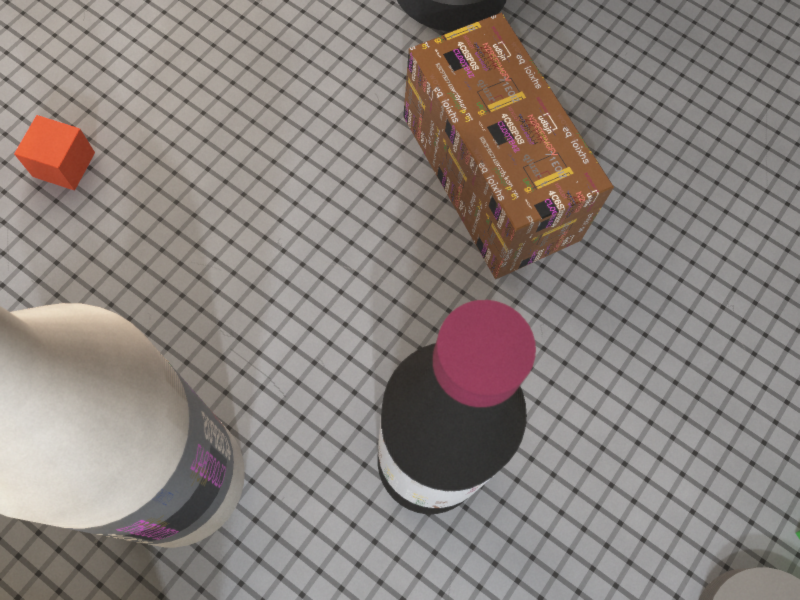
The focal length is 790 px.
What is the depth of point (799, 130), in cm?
54.3
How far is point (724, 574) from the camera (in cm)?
43.7
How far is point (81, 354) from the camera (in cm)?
24.1
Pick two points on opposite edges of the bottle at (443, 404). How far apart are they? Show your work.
Real size ≈ 5.8 cm
Edges: (383, 397), (526, 416)
Size in pixels = √((526 − 383)² + (416 − 397)²) = 144 px
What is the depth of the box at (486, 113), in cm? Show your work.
Real size ≈ 14.8 cm
Edges: (442, 35), (563, 248)
Size in pixels = √((563 − 442)² + (248 − 35)²) = 245 px
Distance = focal length × real size / size in pixels = 790 × 14.8 / 245 = 47.7 cm
